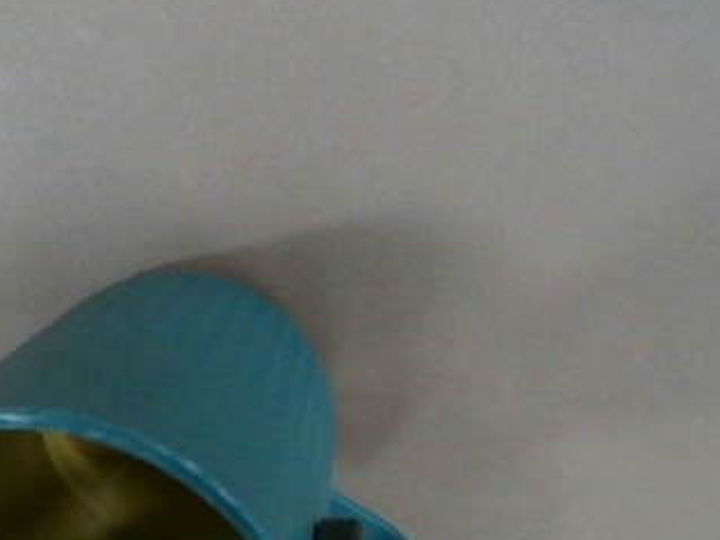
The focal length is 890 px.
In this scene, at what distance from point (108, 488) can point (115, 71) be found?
101mm

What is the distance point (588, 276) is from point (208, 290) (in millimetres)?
88

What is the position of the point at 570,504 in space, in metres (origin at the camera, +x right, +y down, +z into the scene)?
(0.052, 0.058, 0.220)

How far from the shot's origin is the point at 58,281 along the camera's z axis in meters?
0.211

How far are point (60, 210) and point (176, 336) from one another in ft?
0.195

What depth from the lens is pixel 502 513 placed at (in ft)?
0.727

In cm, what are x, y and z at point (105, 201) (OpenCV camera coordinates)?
(-5.9, -1.6, 20.6)

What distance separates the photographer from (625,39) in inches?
7.57

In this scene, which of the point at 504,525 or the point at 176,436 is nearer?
the point at 176,436

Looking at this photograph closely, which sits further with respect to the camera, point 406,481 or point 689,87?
point 406,481

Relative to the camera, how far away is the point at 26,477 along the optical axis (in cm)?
20.6

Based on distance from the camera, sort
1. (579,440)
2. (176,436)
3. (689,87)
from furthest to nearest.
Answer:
(579,440), (689,87), (176,436)

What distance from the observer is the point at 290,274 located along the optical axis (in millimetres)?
208

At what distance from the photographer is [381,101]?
196mm

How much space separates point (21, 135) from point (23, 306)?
0.041 metres

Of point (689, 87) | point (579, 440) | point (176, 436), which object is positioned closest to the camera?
point (176, 436)

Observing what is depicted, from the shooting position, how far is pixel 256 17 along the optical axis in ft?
0.632

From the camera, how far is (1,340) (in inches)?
8.50

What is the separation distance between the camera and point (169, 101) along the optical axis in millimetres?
198

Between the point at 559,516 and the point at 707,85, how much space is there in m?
0.110

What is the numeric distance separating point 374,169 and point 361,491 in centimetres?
8.1

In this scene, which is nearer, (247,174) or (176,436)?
(176,436)

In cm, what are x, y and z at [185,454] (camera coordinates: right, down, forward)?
(-2.5, 2.7, 13.0)
